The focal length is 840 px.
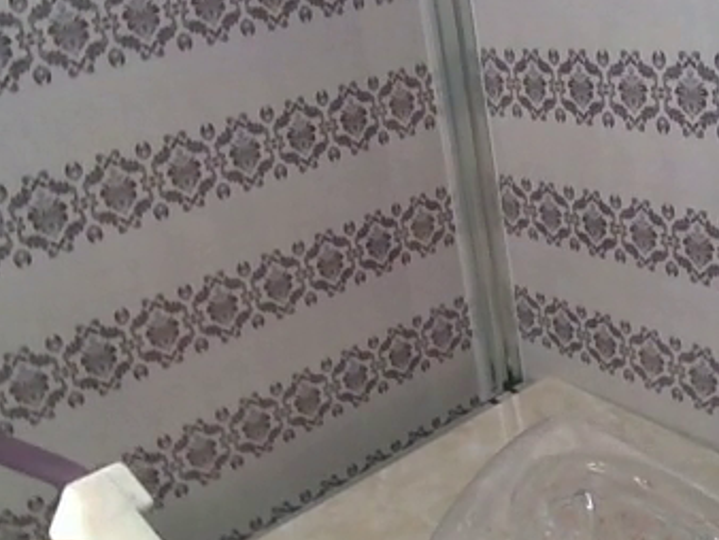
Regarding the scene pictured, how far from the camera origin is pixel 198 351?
2.610ft

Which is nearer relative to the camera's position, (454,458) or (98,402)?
(98,402)

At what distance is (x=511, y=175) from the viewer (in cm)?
88.3

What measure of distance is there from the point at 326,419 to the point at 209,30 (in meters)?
0.410

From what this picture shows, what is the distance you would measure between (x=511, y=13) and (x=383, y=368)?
39.4cm

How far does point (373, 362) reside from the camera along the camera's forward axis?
0.910 m

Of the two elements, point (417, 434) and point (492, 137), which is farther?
point (417, 434)

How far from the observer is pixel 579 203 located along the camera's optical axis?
81.0 centimetres

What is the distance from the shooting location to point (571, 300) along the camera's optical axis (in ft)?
2.869

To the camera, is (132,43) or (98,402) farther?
(98,402)

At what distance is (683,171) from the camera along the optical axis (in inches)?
27.13

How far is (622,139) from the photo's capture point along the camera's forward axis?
736 millimetres

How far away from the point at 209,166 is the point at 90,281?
142mm

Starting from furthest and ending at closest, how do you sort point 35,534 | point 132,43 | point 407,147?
point 407,147 > point 35,534 > point 132,43

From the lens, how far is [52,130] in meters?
0.684

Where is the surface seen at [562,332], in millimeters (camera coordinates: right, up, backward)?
(223, -69, -903)

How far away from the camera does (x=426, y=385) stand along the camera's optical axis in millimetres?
961

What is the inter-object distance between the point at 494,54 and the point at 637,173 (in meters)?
0.200

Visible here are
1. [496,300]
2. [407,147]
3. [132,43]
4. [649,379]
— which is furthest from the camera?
[496,300]

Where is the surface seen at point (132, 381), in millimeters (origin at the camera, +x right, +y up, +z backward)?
(-201, -100, -768)

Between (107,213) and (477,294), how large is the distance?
1.395 ft

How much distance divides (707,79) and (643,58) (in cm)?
6.4

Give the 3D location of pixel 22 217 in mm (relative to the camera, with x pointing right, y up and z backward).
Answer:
(-267, 41, -686)
